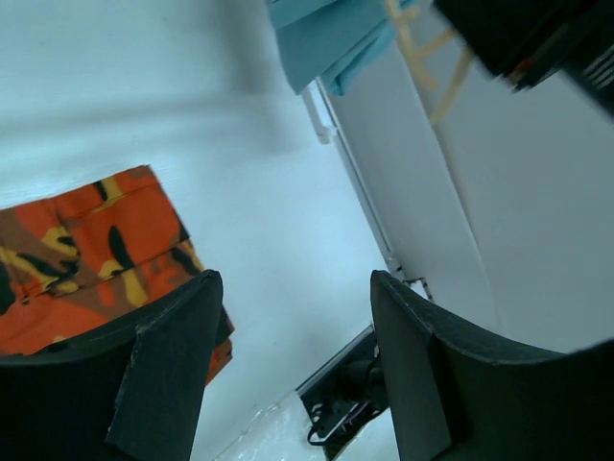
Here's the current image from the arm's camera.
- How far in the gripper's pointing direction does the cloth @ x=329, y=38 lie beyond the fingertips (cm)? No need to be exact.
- 44 cm
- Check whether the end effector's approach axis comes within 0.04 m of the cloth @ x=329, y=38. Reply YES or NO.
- NO
